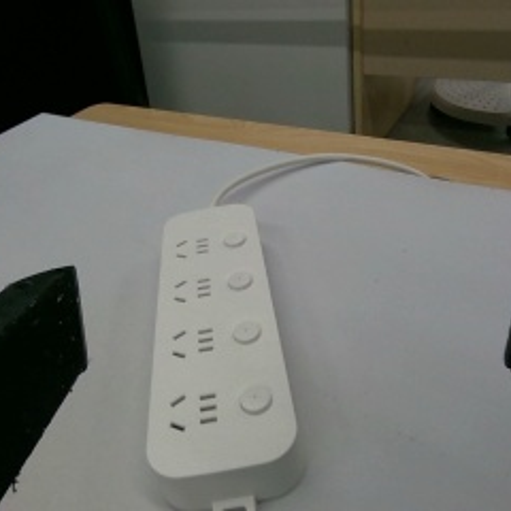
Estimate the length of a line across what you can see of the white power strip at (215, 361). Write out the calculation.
Actual span ≈ 6.5 cm
Edge pixels: (154, 372), (280, 350)
Span in the image = √((280 − 154)² + (372 − 350)²) = 128 px
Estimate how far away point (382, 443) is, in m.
0.220
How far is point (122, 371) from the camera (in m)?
0.278
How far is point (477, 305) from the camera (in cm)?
28.1
